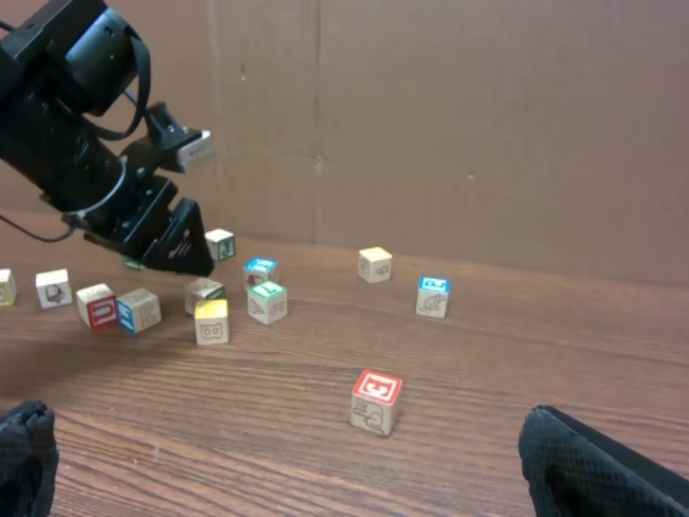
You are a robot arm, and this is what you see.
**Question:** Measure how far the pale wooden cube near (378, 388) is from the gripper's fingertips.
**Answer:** 10.0 in

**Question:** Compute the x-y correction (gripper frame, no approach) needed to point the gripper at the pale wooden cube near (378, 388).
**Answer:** 2.2 in to the right, 6.1 in down

